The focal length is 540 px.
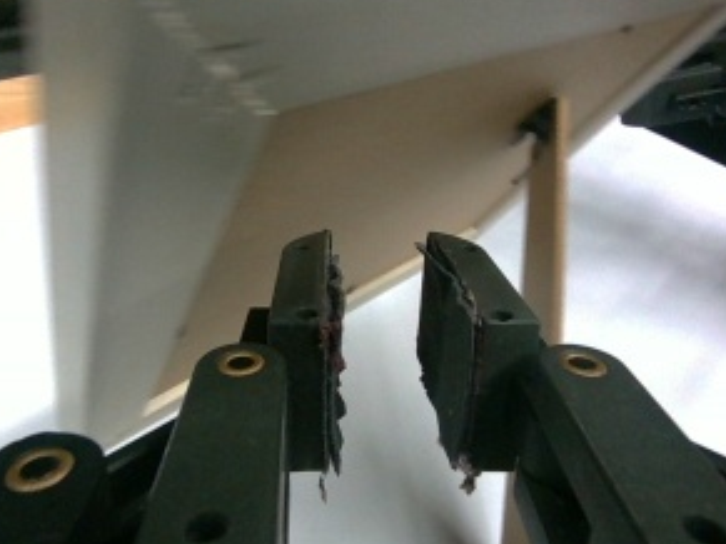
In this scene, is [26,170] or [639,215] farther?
[639,215]

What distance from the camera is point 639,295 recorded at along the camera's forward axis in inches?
13.39

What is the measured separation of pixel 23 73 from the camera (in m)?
1.45

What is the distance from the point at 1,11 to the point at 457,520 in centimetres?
209.3

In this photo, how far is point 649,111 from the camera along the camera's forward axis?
0.857ft

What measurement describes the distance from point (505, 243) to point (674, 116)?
4.53 inches

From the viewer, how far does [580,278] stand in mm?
339

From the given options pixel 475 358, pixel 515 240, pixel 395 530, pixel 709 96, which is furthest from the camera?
pixel 515 240

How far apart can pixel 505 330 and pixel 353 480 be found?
0.521ft

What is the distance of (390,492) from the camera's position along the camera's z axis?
21.3 cm

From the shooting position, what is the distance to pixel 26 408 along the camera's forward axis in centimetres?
20.0

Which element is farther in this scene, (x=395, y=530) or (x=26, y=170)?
(x=26, y=170)

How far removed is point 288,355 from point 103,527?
0.102ft

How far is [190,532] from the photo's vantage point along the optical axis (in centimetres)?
4.7

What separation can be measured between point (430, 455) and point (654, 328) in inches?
6.81

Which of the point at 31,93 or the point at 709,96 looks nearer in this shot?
the point at 709,96

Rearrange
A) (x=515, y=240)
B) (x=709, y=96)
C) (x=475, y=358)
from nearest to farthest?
(x=475, y=358)
(x=709, y=96)
(x=515, y=240)

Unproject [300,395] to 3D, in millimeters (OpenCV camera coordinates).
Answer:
(-9, 18, 77)

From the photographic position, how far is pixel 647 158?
0.48 metres

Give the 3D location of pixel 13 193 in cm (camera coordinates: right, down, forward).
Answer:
(-18.9, -4.3, 27.8)

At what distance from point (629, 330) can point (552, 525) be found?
27.7cm

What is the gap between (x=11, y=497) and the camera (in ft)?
0.16

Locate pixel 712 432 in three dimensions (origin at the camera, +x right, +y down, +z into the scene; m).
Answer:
(0.168, 0.078, 0.273)
